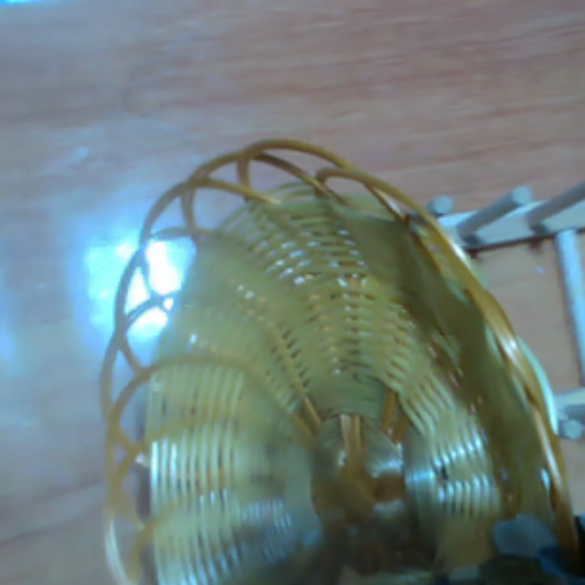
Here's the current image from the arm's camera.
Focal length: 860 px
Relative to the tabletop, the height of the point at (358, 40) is 0 cm.
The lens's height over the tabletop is 47 cm.
